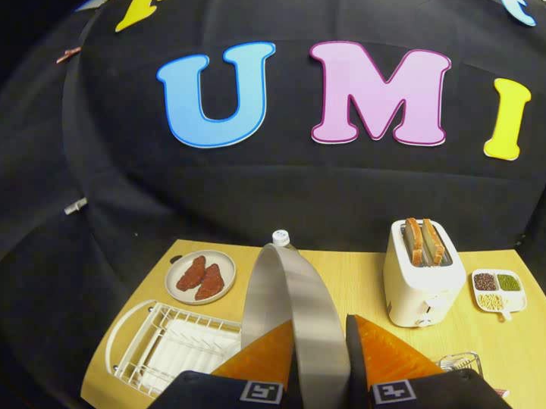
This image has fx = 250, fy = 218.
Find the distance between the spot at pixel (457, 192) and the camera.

22.6 inches.

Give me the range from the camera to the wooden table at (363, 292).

19.3 inches.

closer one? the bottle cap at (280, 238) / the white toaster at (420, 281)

The white toaster.

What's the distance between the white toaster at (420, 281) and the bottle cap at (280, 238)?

9.7 inches.

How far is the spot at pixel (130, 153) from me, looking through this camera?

27.6 inches.

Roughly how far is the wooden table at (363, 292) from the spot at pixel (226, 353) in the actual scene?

13.0 inches.

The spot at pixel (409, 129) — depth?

20.4 inches.

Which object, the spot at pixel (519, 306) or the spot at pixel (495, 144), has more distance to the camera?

The spot at pixel (495, 144).

